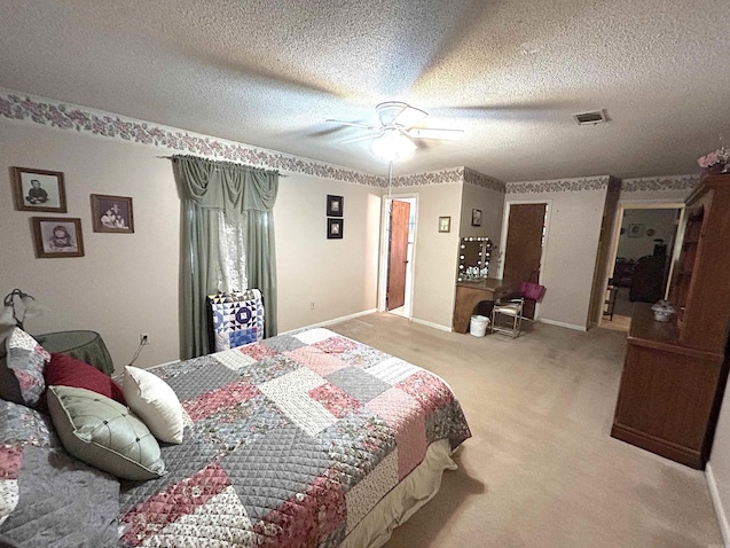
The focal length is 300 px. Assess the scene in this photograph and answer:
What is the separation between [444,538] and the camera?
4.93ft

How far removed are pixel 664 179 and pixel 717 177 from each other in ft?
10.3

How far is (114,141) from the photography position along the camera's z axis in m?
2.58

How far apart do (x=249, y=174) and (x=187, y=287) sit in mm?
1364

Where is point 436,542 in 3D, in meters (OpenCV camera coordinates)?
(0.35, 1.32, 1.48)

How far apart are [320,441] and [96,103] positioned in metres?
2.94

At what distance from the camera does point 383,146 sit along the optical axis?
219cm

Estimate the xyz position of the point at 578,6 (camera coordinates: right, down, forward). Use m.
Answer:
(0.82, -1.03, 1.16)

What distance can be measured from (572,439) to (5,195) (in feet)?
14.9

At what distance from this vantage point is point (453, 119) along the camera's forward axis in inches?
94.8

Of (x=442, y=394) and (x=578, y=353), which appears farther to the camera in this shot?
(x=578, y=353)

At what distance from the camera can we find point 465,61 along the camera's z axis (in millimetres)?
1564

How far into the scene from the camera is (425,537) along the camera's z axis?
1.51 meters

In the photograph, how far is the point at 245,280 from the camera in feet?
11.5

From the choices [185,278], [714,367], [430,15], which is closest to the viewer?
[430,15]

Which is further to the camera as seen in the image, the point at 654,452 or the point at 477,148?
the point at 477,148

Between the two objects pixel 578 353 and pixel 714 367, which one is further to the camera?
pixel 578 353

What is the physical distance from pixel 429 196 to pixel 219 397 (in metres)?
3.95

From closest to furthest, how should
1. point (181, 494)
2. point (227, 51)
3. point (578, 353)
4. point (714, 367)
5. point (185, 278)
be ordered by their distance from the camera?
point (181, 494) < point (227, 51) < point (714, 367) < point (185, 278) < point (578, 353)

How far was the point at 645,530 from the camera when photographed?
155 cm

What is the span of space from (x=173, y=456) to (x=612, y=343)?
5.12 meters

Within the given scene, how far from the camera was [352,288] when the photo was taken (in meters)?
4.92

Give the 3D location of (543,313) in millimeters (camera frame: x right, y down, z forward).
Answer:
(3031, 667, 5113)
